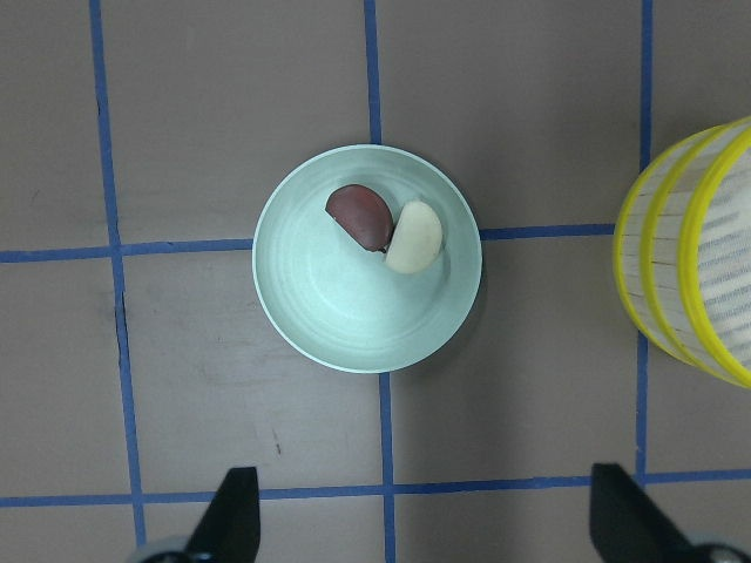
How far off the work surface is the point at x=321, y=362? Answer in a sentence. Its height is 0.027 metres.
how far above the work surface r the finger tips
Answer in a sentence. The drop is 0.343 metres.
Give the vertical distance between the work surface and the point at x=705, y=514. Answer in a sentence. It's 0.000 metres up.
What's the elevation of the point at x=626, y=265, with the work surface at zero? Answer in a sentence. Its height is 0.029 metres.
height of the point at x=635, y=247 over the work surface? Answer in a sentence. Its height is 0.043 metres.
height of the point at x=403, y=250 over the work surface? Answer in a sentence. Its height is 0.041 metres.
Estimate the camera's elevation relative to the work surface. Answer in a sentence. It's 0.497 metres up.
